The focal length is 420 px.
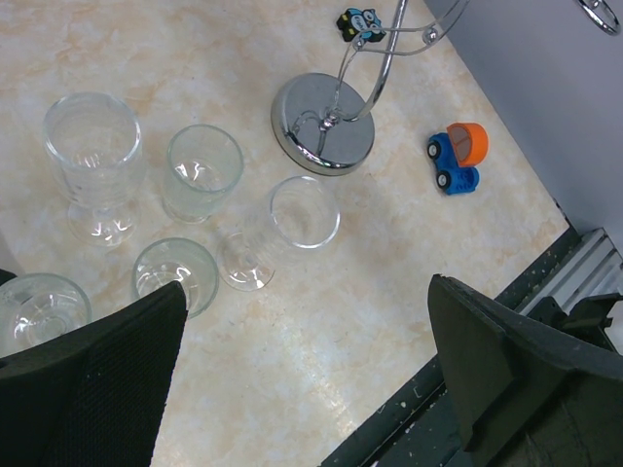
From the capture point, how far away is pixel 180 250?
0.355m

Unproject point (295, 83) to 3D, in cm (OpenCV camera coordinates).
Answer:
(-2.1, -19.8, 55.2)

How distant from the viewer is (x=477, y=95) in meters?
0.727

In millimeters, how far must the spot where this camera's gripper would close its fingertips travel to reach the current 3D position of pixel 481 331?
62

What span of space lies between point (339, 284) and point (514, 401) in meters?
0.430

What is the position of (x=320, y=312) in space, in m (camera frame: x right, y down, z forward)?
(0.011, 0.094, 0.497)

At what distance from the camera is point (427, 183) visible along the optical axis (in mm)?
623

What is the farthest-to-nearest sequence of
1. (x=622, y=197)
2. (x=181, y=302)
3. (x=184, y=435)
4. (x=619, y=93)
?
(x=622, y=197)
(x=619, y=93)
(x=184, y=435)
(x=181, y=302)

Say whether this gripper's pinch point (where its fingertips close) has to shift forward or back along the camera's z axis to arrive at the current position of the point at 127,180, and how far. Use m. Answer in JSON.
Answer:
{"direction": "forward", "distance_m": 0.153}

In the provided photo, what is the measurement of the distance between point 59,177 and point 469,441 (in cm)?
29.3

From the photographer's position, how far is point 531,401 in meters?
0.082

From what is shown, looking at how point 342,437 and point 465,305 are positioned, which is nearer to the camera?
point 465,305

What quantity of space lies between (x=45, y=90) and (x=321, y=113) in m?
0.318

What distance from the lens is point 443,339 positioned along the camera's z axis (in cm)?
13.4

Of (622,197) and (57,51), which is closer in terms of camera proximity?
(57,51)

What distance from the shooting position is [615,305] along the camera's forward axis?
478mm

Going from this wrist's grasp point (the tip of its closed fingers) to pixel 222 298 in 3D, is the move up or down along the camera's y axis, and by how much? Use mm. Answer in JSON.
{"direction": "down", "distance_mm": 51}

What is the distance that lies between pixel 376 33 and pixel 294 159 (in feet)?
0.889

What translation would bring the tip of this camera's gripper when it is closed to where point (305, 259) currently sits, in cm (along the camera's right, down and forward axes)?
(-0.8, 1.2, 36.1)

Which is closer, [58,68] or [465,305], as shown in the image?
[465,305]

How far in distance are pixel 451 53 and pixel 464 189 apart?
27.7cm

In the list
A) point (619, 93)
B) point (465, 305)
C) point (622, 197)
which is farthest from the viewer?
point (622, 197)

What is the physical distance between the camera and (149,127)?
47.9 centimetres

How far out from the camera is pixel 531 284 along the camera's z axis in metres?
0.650

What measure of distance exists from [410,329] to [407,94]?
362mm

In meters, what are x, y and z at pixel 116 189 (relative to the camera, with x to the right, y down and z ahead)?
(-0.142, -0.032, 0.305)

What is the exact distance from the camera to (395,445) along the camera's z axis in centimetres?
48.5
